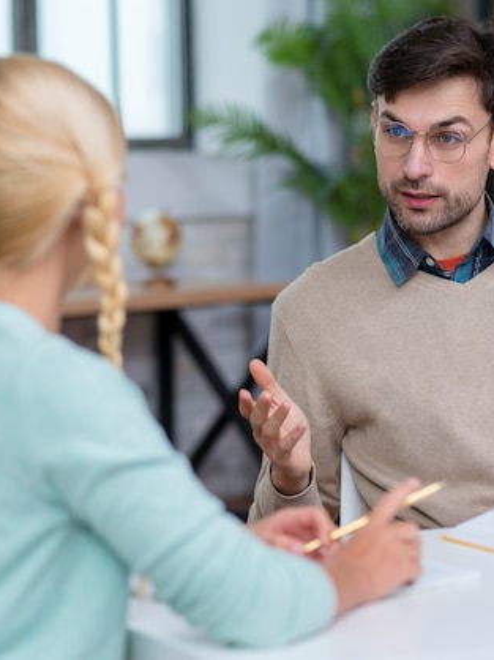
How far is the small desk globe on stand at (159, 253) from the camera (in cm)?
703.6
